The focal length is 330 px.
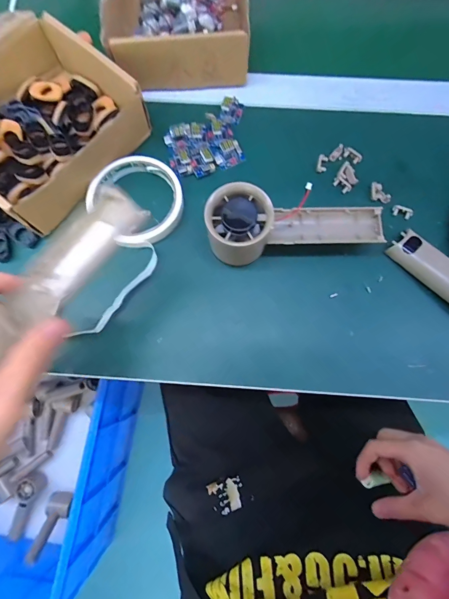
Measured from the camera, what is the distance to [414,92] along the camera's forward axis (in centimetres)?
38.7

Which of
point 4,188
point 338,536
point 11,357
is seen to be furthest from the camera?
point 338,536

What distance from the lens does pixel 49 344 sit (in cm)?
21.3

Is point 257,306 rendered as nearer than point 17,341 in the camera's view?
No

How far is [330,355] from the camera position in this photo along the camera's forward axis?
1.095 ft

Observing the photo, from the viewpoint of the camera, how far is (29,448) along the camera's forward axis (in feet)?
2.904

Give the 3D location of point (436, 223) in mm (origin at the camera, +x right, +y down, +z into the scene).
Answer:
(213, -76, 332)

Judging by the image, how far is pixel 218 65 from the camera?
338mm

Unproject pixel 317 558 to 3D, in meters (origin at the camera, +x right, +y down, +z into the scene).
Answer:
(0.099, 0.274, 0.350)

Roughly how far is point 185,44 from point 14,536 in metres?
1.135

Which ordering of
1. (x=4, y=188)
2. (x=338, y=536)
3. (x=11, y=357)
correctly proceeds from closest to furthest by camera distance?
(x=11, y=357) → (x=4, y=188) → (x=338, y=536)

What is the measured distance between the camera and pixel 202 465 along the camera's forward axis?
0.401m

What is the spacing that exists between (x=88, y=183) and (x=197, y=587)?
0.452m

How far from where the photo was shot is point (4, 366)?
0.636 ft

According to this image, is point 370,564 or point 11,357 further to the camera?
point 370,564

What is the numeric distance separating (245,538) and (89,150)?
441 mm

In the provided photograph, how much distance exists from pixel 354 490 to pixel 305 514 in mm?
61

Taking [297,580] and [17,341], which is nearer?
[17,341]

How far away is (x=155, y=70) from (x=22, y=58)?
5.32 inches

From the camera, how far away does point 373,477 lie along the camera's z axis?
14.41 inches

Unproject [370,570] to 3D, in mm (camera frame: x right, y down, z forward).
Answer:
(150, 278, 339)

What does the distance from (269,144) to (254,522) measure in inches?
17.10

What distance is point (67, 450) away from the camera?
91.2 cm
